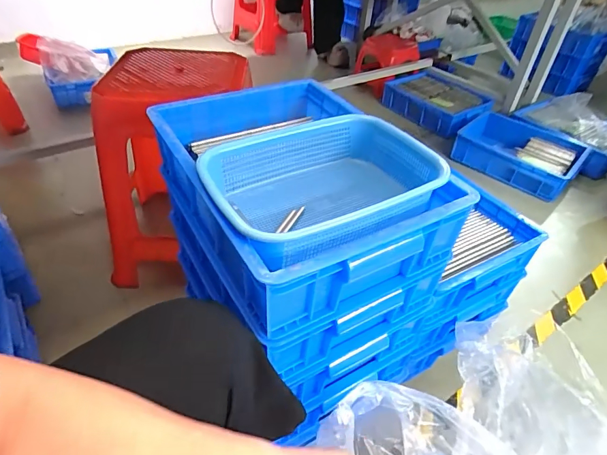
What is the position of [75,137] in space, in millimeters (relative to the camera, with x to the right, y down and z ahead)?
(-699, -274, 1234)

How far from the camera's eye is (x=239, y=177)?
57.0 centimetres

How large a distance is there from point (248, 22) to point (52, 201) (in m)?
1.669

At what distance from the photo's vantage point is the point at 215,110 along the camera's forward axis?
0.673m

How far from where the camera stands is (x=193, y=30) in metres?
2.178

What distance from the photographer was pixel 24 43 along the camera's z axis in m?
1.573

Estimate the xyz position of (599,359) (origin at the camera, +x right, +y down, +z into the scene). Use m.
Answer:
(0.673, 0.300, 0.919)

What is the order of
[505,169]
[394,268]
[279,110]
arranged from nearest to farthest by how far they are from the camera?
[394,268] < [279,110] < [505,169]

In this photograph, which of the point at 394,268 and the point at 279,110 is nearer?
the point at 394,268

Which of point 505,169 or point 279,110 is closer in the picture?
point 279,110

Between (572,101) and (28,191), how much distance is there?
2.100 metres

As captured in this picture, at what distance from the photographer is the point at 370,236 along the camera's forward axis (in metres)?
0.430

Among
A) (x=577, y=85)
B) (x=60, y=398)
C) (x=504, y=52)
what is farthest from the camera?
(x=504, y=52)

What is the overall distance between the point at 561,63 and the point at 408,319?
80.76 inches

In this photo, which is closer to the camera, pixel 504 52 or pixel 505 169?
pixel 505 169

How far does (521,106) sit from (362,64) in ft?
2.708

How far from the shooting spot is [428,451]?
46.8cm

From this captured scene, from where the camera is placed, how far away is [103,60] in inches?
63.12

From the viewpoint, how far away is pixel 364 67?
2.160 metres

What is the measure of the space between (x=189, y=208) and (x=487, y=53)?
245.5 centimetres

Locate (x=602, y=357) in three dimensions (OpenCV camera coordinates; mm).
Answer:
(680, 295, 918)

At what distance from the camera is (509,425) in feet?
2.481

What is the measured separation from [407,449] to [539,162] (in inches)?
50.90
